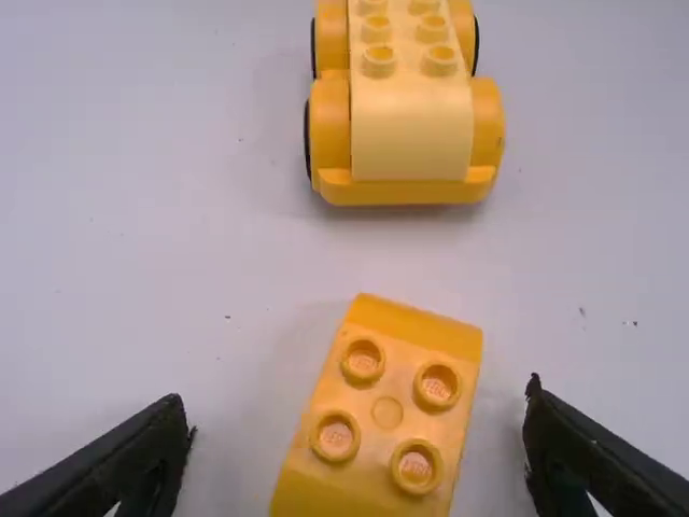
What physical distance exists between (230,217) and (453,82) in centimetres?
7.9

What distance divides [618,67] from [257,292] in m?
0.18

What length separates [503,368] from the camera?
110 mm

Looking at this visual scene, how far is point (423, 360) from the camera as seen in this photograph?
0.09 m

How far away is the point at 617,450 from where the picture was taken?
66 mm

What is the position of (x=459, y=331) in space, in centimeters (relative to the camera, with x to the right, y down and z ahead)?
(2.3, 1.5, 9.4)

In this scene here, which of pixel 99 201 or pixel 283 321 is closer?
pixel 283 321

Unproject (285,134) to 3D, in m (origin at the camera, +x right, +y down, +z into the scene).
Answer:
(-0.026, -0.048, 0.158)

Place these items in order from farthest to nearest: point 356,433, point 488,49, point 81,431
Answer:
point 488,49 → point 81,431 → point 356,433

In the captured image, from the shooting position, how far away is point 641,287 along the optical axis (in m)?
0.12

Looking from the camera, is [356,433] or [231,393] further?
[231,393]

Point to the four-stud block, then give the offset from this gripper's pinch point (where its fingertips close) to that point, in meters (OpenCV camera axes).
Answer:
(401, 401), offset (0.009, -0.007, -0.011)

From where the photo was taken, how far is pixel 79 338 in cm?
11.5

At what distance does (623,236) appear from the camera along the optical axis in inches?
5.18

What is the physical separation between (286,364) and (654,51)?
0.21 m

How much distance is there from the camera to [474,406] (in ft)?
0.34

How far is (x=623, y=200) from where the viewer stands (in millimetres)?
139

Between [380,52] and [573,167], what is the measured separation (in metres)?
0.08
